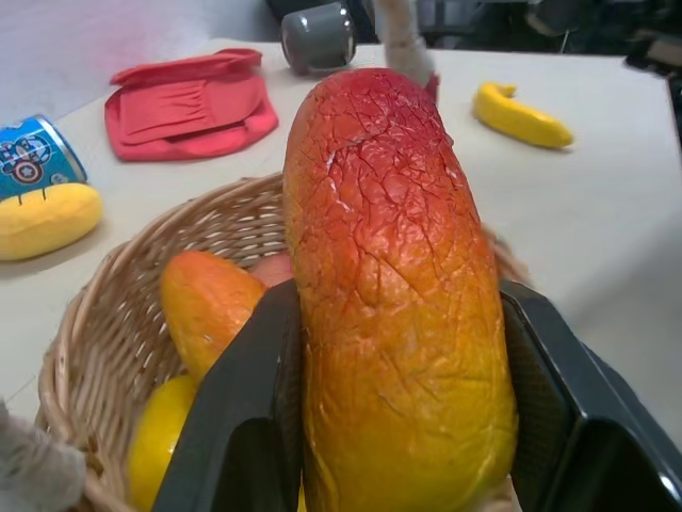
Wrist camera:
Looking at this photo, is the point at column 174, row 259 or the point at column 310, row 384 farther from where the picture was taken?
the point at column 174, row 259
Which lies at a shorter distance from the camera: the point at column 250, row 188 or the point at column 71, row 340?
the point at column 71, row 340
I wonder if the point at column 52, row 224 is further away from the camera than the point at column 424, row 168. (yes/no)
yes
